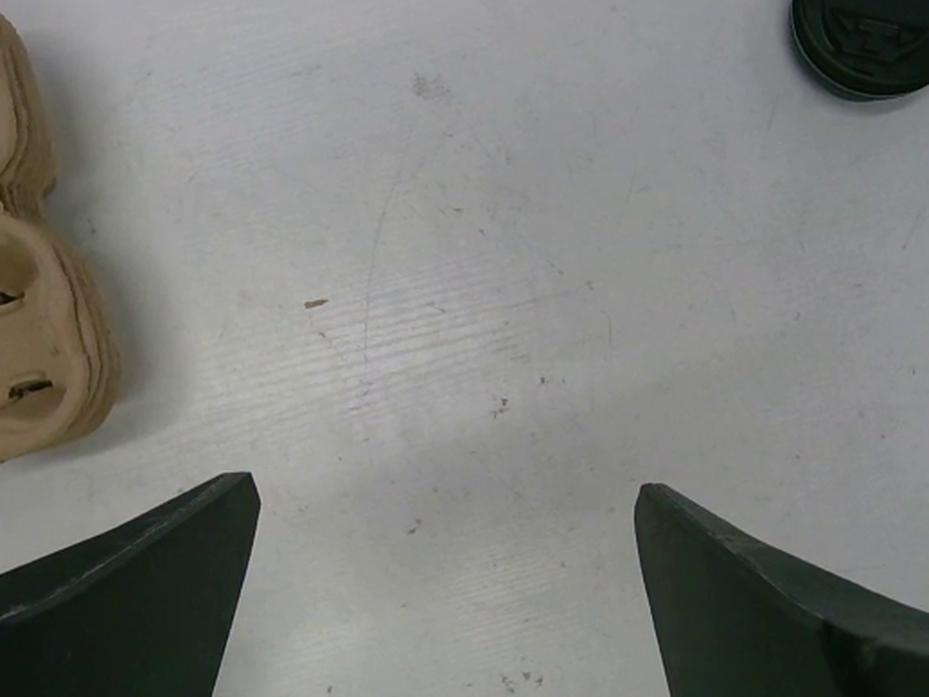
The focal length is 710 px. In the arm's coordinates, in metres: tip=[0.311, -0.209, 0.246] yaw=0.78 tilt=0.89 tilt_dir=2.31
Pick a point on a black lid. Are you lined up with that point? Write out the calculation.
Black lid: pixel (879, 36)
Going straight down, the gripper lands at: (442, 449)
Offset right in the image ≈ 0.224 m
Offset up in the image ≈ 0.215 m
Image right, in the arm's axes = (cos(yaw), sin(yaw)) = (cos(0.78), sin(0.78)) = (0.711, 0.703)
Image up, in the arm's axes = (-sin(yaw), cos(yaw)) = (-0.703, 0.711)
Move = offset right * image right + offset up * image up = 0.224 * (0.711, 0.703) + 0.215 * (-0.703, 0.711) = (0.008, 0.310) m
Goal = tip + move = (0.311, -0.209) + (0.008, 0.310) = (0.319, 0.101) m
Distance to move = sqrt(0.008^2 + 0.310^2) = 0.310 m
Lined up (within 0.02 m)? 0.310 >= 0.02, so no
